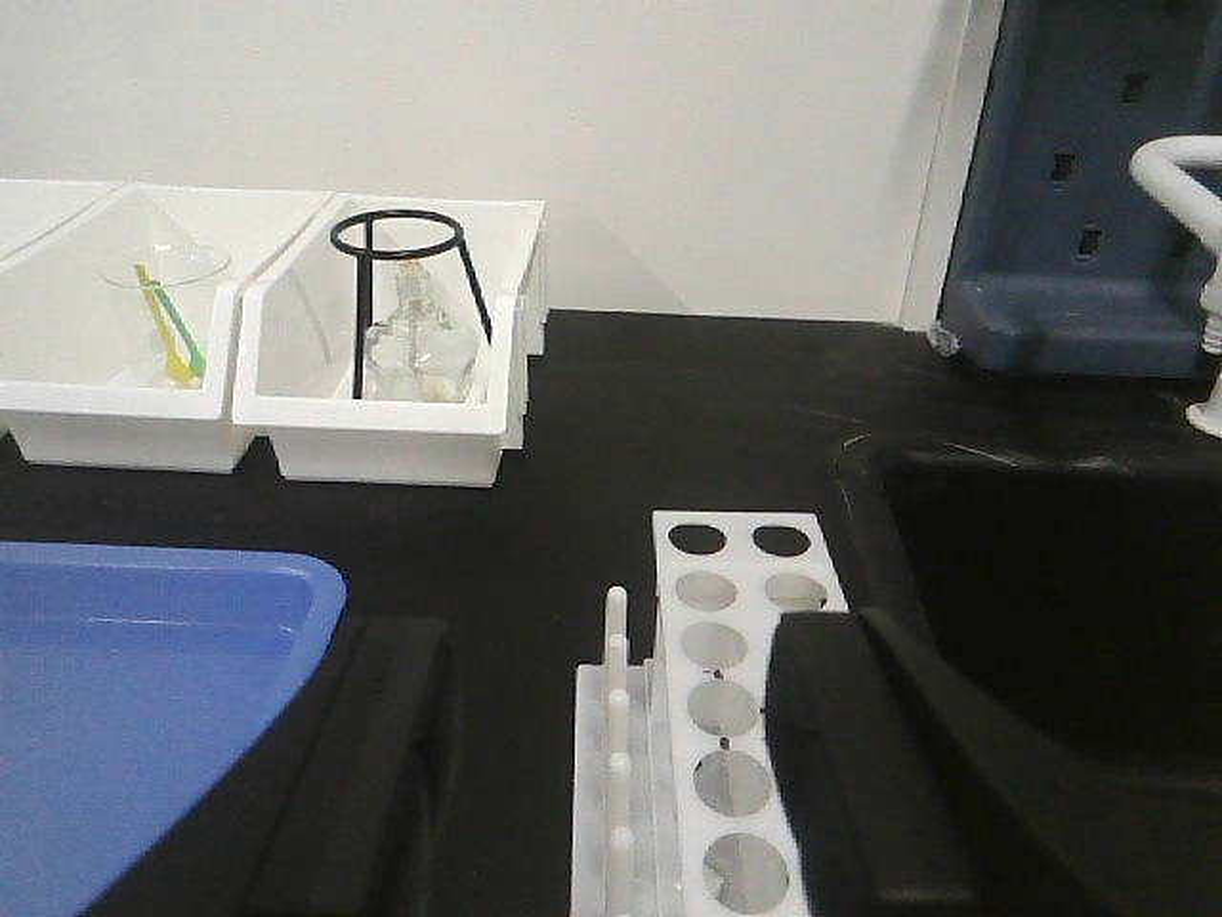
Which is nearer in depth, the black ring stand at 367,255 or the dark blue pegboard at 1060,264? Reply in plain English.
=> The black ring stand is in front.
